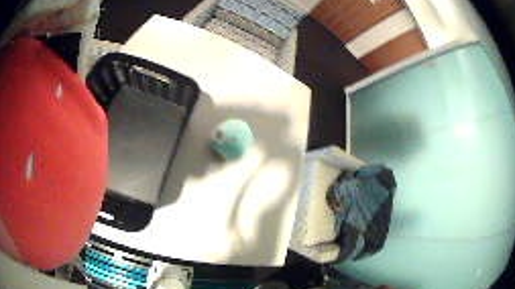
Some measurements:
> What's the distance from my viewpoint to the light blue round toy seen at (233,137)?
approximately 0.387 m
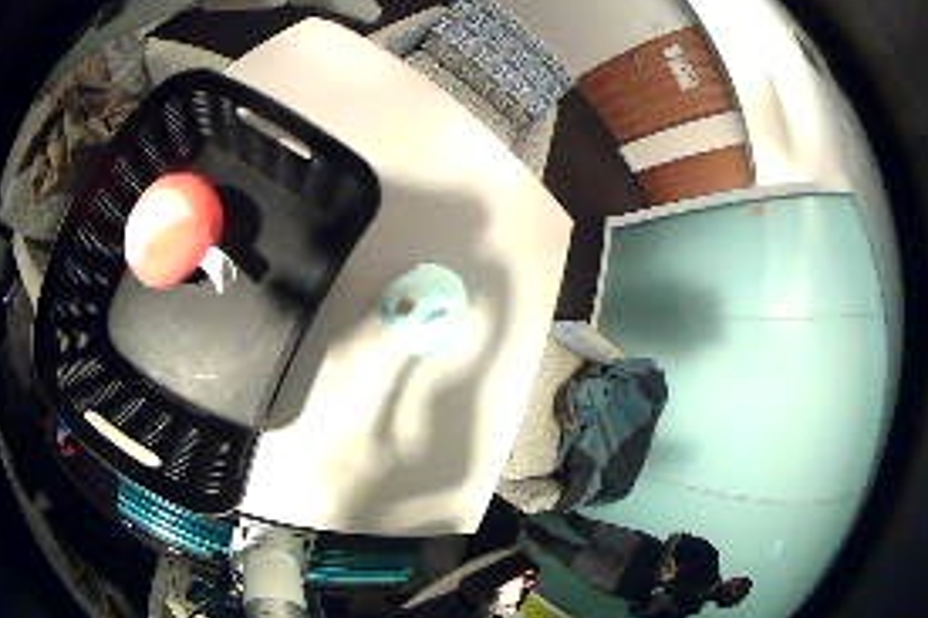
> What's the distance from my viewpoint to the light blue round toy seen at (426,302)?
approximately 0.287 m
